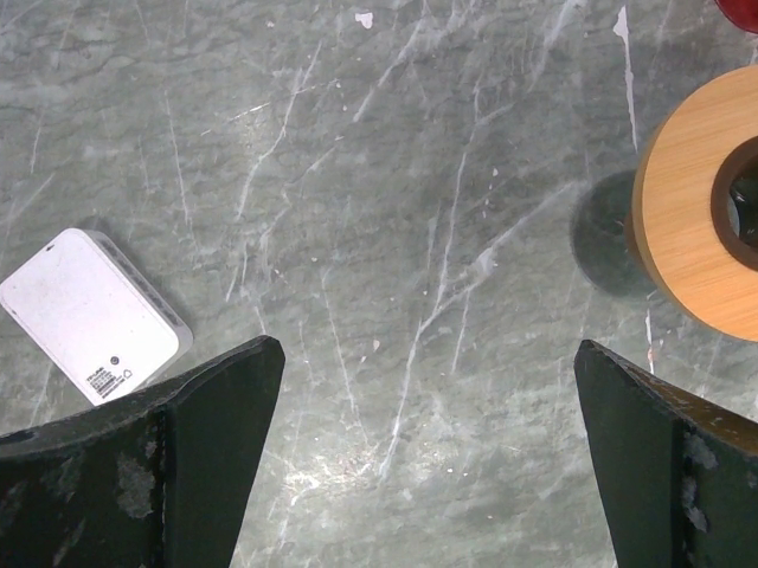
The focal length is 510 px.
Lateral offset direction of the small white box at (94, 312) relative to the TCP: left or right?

left

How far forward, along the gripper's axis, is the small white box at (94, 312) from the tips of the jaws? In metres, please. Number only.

0.107

